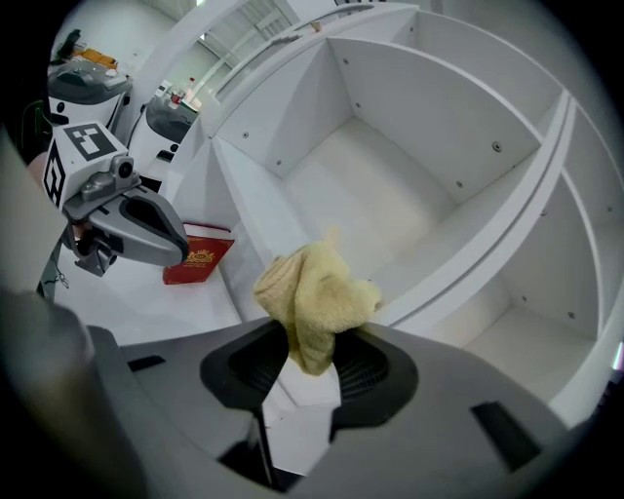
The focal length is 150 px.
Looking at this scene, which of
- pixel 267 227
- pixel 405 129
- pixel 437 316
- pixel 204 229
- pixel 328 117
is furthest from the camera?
pixel 204 229

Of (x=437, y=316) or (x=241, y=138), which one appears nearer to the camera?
(x=437, y=316)

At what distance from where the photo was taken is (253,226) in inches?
6.07

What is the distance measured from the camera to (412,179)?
0.944ft

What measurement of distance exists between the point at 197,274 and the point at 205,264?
0.213ft

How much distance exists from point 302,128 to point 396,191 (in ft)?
0.933

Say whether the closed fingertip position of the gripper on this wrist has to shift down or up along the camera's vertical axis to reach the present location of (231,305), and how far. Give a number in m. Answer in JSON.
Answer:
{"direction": "down", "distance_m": 0.187}

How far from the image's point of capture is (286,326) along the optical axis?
95 millimetres

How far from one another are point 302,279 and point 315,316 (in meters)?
0.027

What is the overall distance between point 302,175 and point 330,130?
0.161 m

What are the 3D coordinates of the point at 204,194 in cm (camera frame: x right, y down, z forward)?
(-27.9, -13.4, 31.8)

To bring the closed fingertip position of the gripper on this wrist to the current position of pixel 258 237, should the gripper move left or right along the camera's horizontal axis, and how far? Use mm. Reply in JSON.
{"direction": "left", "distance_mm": 50}

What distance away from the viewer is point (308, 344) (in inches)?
3.45

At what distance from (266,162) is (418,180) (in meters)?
0.385

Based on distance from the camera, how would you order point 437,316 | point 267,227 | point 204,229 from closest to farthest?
point 437,316, point 267,227, point 204,229

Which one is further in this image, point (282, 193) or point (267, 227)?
point (282, 193)

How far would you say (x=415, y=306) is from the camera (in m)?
0.088

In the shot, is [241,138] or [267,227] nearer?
[267,227]

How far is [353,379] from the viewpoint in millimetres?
72

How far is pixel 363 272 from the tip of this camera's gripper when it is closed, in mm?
254

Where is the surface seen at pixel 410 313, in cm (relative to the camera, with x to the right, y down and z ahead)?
(7.2, 4.9, 8.9)

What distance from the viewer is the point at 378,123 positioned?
0.291 m

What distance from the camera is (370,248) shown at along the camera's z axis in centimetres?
32.6

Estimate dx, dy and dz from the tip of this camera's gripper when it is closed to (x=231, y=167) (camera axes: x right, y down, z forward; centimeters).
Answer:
(-11.8, -17.5, 8.8)

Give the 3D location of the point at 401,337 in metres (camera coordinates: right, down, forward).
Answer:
(0.046, 0.047, 0.061)

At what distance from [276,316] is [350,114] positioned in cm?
52.1

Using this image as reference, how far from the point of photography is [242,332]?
0.231ft
